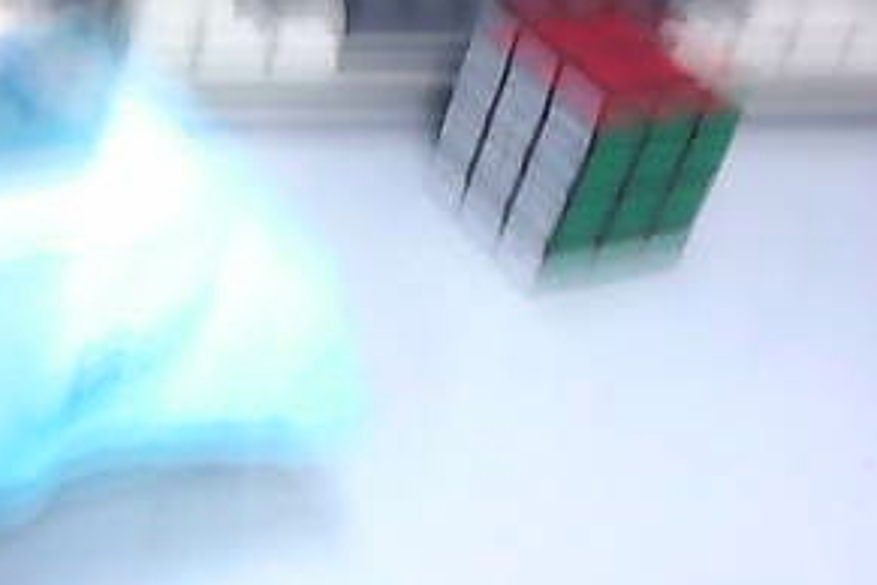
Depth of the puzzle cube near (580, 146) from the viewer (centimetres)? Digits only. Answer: 35.7
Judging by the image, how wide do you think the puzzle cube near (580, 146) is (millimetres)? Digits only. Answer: 76
